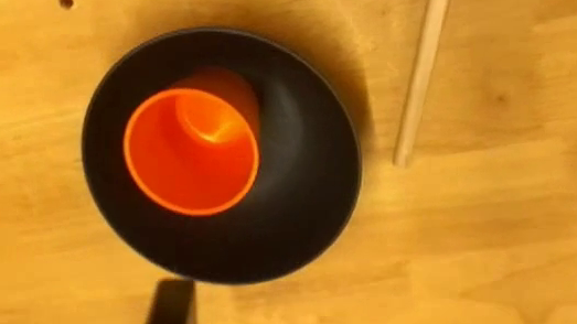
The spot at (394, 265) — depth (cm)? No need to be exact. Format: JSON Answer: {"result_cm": 58}
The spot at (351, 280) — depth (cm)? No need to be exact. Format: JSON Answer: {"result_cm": 59}
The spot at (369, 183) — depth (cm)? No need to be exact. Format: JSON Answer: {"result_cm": 56}
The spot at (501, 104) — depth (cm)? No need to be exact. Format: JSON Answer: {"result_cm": 52}
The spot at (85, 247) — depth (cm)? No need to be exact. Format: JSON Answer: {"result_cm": 60}
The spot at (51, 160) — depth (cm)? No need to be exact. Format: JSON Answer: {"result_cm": 58}
